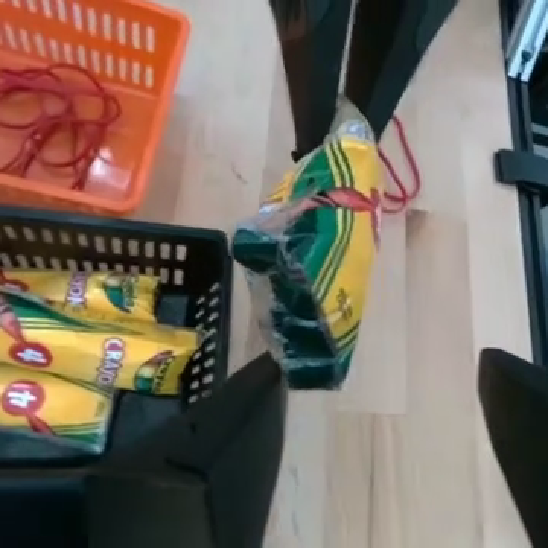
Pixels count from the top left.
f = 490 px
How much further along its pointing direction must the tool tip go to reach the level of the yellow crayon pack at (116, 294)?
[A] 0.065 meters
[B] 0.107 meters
B
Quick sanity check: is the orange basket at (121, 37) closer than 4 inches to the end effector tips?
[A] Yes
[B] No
B
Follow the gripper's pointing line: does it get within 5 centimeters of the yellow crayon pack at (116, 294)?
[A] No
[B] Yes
A
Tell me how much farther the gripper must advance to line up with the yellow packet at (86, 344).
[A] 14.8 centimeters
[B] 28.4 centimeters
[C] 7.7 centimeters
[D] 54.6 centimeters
C
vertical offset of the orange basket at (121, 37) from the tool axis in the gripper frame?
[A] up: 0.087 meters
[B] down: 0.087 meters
A
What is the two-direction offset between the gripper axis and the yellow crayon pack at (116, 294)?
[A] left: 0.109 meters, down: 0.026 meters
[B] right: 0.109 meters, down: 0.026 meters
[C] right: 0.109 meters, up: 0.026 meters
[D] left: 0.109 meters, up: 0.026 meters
A
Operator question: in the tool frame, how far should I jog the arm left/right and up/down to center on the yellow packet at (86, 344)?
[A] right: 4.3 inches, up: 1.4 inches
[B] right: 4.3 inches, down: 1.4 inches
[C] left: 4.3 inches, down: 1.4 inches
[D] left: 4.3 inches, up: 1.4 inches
C
